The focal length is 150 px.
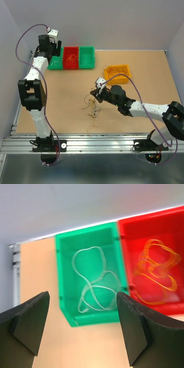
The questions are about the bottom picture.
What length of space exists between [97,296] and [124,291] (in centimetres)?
9.2

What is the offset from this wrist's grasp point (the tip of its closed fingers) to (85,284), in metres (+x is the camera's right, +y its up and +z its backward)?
(-0.006, 0.000, -0.184)

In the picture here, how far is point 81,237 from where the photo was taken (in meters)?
0.299

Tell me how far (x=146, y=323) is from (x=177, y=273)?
0.263 m

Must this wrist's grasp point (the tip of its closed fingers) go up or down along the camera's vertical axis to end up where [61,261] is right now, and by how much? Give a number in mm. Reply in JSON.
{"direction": "up", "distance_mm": 44}

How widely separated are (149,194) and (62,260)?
206 mm

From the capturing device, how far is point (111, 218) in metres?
0.349

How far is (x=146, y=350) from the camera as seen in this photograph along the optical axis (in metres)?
0.075

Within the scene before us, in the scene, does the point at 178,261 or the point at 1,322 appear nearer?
the point at 1,322

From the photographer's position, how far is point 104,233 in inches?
11.56

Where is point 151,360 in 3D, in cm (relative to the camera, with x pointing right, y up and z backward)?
(2.9, -4.1, -7.3)

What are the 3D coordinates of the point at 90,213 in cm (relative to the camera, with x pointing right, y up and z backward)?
(-0.4, 13.5, -32.1)

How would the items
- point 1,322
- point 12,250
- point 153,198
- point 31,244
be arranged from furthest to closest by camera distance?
point 12,250
point 31,244
point 153,198
point 1,322

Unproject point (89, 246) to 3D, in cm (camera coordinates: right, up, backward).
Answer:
(-0.5, 6.6, -34.1)

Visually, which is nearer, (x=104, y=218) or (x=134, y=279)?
(x=134, y=279)

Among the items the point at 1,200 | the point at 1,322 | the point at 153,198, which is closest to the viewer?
the point at 1,322

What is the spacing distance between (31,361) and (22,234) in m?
0.345

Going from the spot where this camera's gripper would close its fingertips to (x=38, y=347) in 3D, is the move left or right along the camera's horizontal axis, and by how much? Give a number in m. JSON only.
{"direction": "left", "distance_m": 0.033}

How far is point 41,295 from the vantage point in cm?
12.9

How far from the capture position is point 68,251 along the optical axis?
12.77 inches

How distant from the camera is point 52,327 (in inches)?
13.19

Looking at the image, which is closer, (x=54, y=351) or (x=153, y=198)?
(x=153, y=198)

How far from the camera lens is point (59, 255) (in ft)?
0.922

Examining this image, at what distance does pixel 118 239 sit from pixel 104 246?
84 millimetres

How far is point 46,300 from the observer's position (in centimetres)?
14.0

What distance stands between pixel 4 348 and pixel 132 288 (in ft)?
0.667

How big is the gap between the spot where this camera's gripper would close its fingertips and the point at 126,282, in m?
0.113
